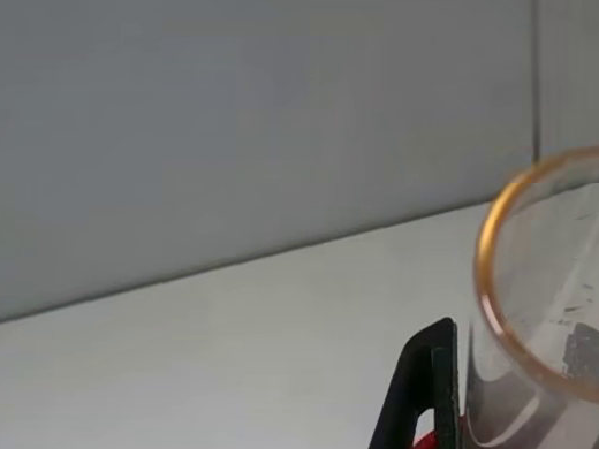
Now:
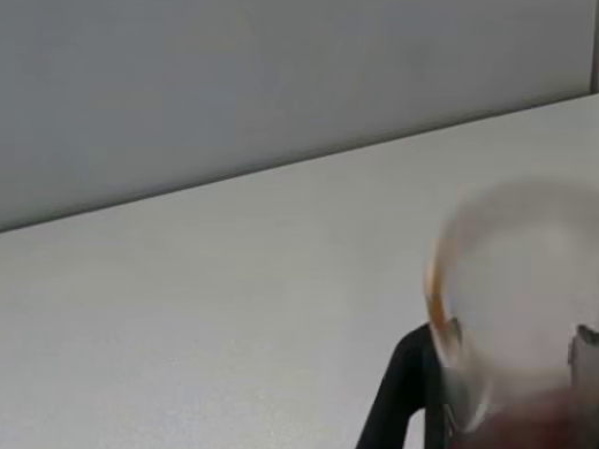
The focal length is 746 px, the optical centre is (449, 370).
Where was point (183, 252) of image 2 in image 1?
[208, 322]
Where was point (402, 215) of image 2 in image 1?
[381, 289]
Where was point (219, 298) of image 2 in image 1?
[238, 358]
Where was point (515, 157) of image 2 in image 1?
[468, 241]
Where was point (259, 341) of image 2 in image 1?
[270, 390]
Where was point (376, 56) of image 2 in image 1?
[357, 171]
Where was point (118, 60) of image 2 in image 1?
[163, 182]
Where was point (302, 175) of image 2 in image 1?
[301, 259]
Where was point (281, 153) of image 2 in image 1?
[285, 243]
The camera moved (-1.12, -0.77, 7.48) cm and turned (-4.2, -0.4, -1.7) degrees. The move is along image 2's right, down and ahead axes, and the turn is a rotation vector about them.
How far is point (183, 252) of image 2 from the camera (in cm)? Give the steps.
Match in image 1: (208, 322)
Lens distortion: small
Without the rotation = (208, 322) rotated by (4.2, 0.4, 1.7) degrees = (214, 260)
Disparity in x = 214 - 183 = 31 px
Pixels from centre = 214 - 449 = -235 px
Depth = (focal length · move right - pixels from centre · move ahead) / disparity = (746 · (-1.12) - (-235) · 7.48) / 31 = (-835.52 - (-1757.8)) / 31 = 922.28 / 31 = 29.8 cm
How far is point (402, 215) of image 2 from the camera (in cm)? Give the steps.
Match in image 1: (381, 289)
Lens distortion: small
Without the rotation = (381, 289) rotated by (4.2, 0.4, 1.7) degrees = (389, 231)
Disparity in y = 231 - 215 = 16 px
Pixels from centre = 231 - 370 = -139 px
Depth = (focal length · move down - pixels from centre · move ahead) / disparity = (746 · (-0.77) - (-139) · 7.48) / 16 = (-574.42 - (-1039.72)) / 16 = 465.3 / 16 = 29.1 cm
